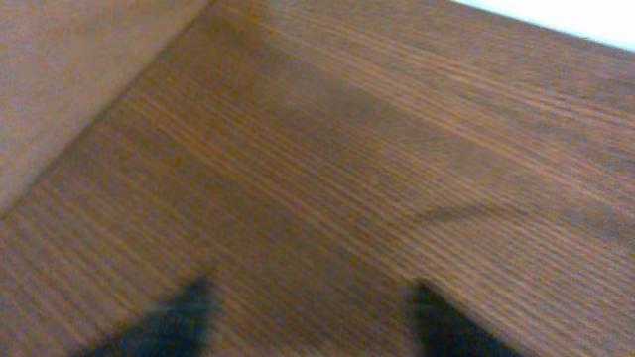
Prompt: depth from camera for the surface at [336, 335]
Response: 116 millimetres or so.

Prompt: What is the distance between the camera and the surface at [226, 325]?
Response: That's 123 millimetres.

Prompt: What's the camera's distance to the surface at [427, 318]?
Response: It's roughly 90 millimetres from the lens.

Prompt: Measure the surface at [124, 176] to the surface at [538, 54], straight line.
Response: Somewhere around 208 millimetres.

Prompt: what is distance of the surface at [372, 318] to the camera
Response: Its depth is about 117 millimetres.

